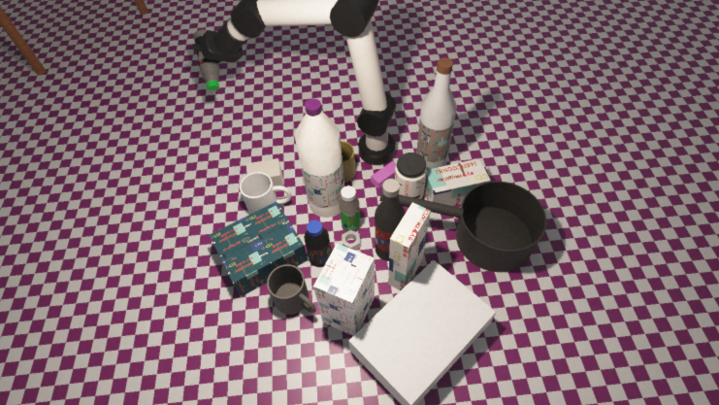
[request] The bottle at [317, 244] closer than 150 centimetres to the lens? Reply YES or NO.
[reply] YES.
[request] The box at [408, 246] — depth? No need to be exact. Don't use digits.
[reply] Eighty-three centimetres.
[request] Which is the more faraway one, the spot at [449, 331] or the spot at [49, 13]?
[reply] The spot at [49, 13].
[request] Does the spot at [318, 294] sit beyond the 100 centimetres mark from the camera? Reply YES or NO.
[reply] NO.
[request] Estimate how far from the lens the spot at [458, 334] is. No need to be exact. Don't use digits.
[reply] Eighty-seven centimetres.
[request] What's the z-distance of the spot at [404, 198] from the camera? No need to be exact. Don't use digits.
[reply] Ninety-seven centimetres.
